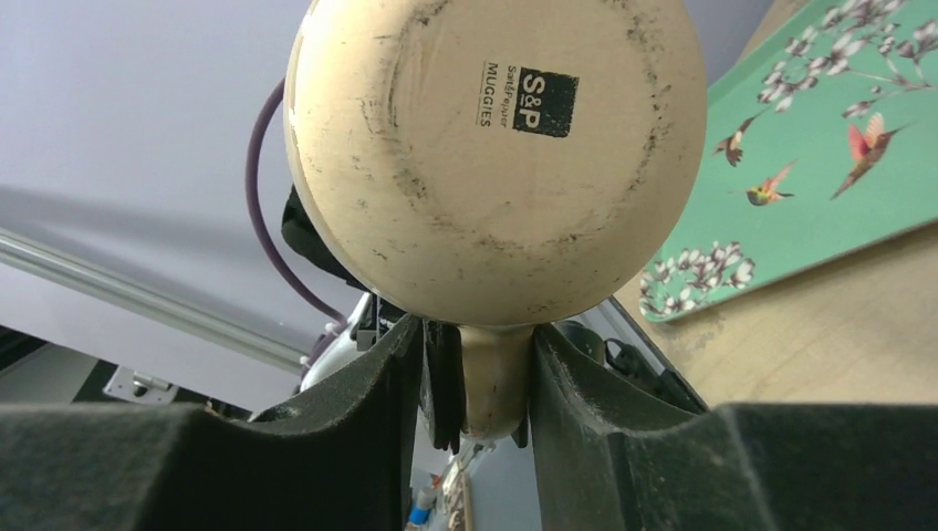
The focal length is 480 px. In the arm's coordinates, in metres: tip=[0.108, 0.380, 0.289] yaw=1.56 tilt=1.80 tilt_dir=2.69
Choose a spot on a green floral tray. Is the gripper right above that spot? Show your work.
Green floral tray: pixel (829, 99)
Where the gripper would land: right of the picture
Error right in the picture ≈ 0.190 m (measured in the arm's xy plane; from this camera angle, the point appears left of the landing spot)
Error up in the picture ≈ 0.315 m
Picture right, in the arm's axes = (cos(yaw), sin(yaw)) = (cos(1.56), sin(1.56)) = (0.011, 1.000)
Picture up, in the arm's axes = (-sin(yaw), cos(yaw)) = (-1.000, 0.011)
Move = error right × picture right + error up × picture up = 0.190 × (0.011, 1.000) + 0.315 × (-1.000, 0.011) = (-0.313, 0.193) m
New position = tip + move = (0.108, 0.380) + (-0.313, 0.193) = (-0.205, 0.573) m
Distance to move = √((-0.313)² + 0.193²) = 0.368 m
Lined up (within 0.02 m)? 0.368 ≥ 0.02, so no
